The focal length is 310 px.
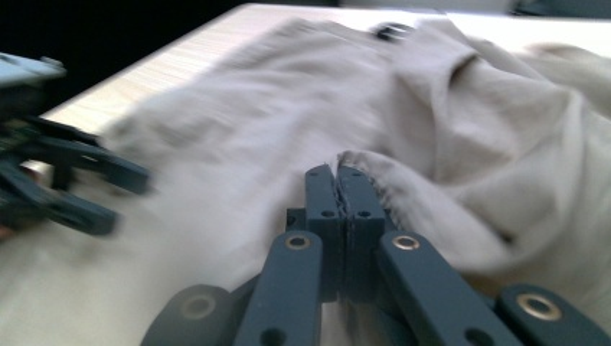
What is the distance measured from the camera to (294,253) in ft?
0.213

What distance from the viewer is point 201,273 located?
0.208 m

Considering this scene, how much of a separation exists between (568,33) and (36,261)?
548mm

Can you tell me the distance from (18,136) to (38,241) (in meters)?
0.092

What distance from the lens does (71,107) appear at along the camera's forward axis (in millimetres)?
454

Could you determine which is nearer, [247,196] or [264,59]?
[247,196]

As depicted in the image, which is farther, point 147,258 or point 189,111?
point 189,111

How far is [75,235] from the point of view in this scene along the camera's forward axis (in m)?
0.260

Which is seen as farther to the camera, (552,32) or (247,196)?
(552,32)

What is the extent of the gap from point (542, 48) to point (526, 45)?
0.051ft

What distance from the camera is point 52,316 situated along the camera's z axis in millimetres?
210

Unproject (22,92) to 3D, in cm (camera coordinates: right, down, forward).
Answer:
(-21.2, -6.0, 23.4)

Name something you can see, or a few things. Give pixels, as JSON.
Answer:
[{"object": "cloth", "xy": [402, 195]}]

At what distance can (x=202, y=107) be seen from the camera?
1.041 feet

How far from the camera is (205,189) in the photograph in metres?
0.266

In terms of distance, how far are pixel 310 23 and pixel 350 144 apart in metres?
0.239

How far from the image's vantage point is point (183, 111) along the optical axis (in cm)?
31.4

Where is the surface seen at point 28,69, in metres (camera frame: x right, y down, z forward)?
(-0.209, -0.077, 0.234)
